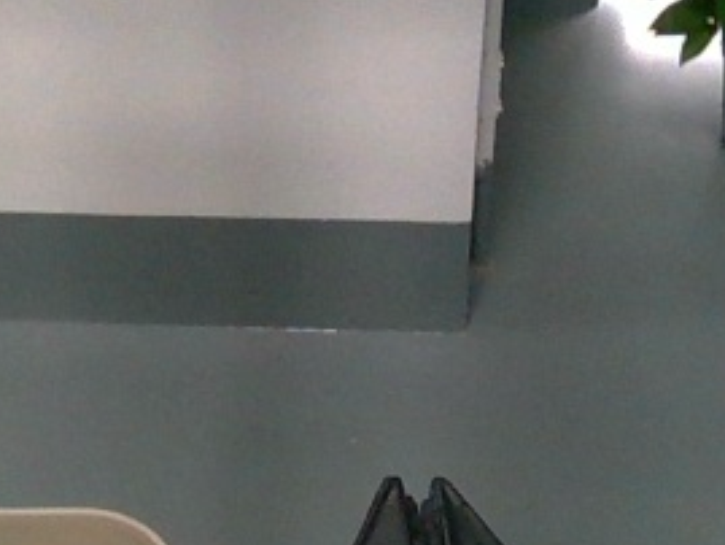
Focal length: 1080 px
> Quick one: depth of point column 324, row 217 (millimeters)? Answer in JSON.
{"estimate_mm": 927}
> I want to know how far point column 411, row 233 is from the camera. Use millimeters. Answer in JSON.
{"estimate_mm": 938}
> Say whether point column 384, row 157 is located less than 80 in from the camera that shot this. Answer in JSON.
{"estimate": true}
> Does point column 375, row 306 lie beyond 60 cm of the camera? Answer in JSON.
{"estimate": true}
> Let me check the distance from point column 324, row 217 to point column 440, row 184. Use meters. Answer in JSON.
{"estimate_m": 0.103}
